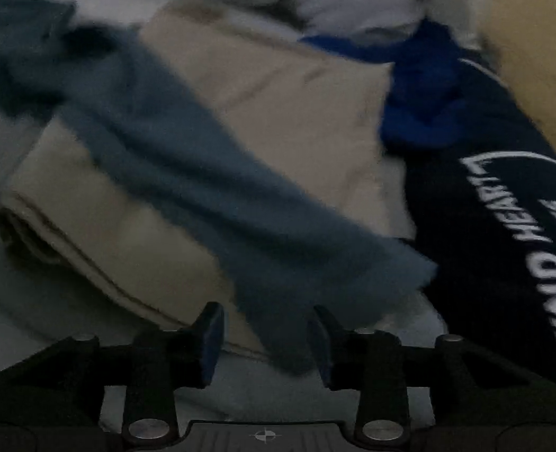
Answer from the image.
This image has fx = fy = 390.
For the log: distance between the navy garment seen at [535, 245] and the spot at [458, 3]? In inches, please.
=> 24.2 inches.
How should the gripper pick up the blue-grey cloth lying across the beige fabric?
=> Pinch one loose edge gently and lift slowly so the beige fabric underneath stays in place.
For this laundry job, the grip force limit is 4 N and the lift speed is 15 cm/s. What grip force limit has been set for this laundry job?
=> 4 N
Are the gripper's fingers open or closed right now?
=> They are open
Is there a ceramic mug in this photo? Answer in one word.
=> No
